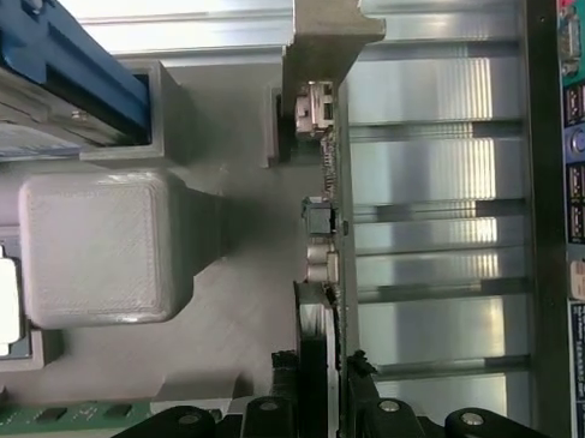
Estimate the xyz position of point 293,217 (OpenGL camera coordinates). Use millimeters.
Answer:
(1, 1, -228)

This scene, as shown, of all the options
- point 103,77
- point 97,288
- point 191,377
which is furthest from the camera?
point 191,377

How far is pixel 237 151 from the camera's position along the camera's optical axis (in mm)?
227

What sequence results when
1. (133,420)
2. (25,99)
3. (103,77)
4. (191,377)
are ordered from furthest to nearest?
1. (191,377)
2. (133,420)
3. (103,77)
4. (25,99)

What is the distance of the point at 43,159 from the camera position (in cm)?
21.5

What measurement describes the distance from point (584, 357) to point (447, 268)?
2.93 inches

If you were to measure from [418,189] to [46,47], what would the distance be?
17.5 centimetres

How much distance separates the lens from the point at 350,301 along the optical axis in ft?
0.765

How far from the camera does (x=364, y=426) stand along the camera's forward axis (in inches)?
4.09

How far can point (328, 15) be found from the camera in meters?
0.108

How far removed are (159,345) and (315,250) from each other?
0.385ft

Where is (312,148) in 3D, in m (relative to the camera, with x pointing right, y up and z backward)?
(0.010, 0.034, -0.226)

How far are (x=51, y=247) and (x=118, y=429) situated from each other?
0.477 ft

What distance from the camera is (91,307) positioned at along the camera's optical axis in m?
0.086

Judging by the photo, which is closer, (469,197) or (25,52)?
(25,52)

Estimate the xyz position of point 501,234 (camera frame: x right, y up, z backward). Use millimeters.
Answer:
(105, -8, -235)

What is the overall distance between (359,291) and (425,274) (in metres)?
0.034

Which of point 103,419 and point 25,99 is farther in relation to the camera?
point 103,419

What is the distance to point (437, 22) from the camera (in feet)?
0.763

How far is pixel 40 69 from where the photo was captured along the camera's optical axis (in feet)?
0.348

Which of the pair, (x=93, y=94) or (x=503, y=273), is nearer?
(x=93, y=94)

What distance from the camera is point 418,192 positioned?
0.768ft

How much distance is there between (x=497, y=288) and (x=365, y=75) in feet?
0.412
